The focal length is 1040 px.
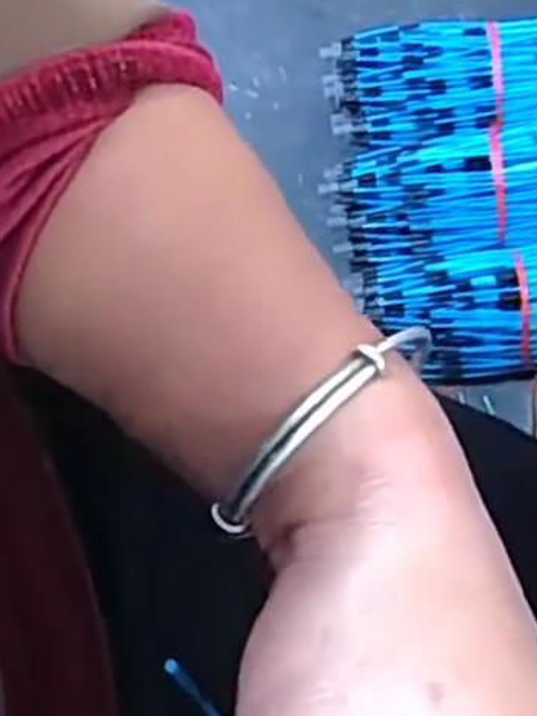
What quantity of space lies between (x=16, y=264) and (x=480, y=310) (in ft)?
2.39

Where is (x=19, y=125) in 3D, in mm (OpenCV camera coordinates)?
(-50, -47, 218)

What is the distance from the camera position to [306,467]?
0.648ft

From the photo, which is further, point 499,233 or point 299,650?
point 499,233

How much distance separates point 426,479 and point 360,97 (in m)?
0.88

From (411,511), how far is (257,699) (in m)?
0.04

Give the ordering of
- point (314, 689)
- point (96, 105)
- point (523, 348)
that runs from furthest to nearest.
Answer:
point (523, 348) > point (96, 105) > point (314, 689)

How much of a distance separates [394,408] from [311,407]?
0.02 meters

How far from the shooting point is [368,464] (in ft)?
0.63

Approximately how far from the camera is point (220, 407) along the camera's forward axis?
0.680ft

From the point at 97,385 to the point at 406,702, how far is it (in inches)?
4.04

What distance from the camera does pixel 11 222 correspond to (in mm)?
224

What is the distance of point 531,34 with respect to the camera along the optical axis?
1.01m

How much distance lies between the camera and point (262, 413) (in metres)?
0.20

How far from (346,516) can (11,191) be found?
0.317ft

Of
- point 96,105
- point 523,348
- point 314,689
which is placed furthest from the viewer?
point 523,348

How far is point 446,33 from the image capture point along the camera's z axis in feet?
3.29

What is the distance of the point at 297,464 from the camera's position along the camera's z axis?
198 mm

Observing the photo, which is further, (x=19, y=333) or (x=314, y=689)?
(x=19, y=333)

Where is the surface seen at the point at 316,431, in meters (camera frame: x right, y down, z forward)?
(0.009, 0.014, 0.197)

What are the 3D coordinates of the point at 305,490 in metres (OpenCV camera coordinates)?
(0.007, 0.025, 0.197)

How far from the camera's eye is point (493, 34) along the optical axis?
100.1 cm

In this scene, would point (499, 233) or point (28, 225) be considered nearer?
point (28, 225)
